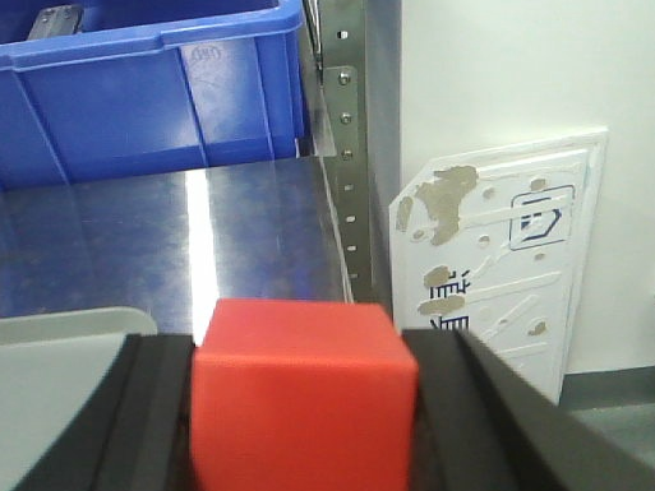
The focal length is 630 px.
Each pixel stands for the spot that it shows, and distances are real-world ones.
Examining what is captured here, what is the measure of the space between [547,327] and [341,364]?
1099 millimetres

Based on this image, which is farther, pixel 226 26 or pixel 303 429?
pixel 226 26

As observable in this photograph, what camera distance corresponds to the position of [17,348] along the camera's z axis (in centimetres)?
40.9

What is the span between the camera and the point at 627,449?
4.221 feet

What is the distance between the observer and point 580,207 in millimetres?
973

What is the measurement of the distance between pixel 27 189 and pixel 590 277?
880 mm

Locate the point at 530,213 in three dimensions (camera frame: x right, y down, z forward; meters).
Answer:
(0.299, -0.048, 0.958)

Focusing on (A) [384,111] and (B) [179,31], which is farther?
(A) [384,111]

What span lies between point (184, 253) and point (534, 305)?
749 millimetres

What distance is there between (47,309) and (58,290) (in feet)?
0.064

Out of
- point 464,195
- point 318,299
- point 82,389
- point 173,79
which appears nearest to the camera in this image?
point 82,389

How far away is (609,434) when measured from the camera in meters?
1.311

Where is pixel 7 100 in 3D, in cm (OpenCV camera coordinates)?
(-27.1, -12.3, 52.1)

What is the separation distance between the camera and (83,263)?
0.483m

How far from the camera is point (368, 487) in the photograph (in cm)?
9.7

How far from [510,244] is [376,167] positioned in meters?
0.238

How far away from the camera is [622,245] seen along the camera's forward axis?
41.27 inches

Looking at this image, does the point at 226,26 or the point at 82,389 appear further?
the point at 226,26

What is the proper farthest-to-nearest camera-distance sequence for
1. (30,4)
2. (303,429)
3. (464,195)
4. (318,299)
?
(464,195)
(30,4)
(318,299)
(303,429)

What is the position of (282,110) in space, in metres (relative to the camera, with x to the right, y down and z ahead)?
(-0.041, -0.123, 0.567)

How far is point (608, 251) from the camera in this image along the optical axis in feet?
3.449

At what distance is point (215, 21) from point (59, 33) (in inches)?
14.86

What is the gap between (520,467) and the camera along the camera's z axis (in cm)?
8.4
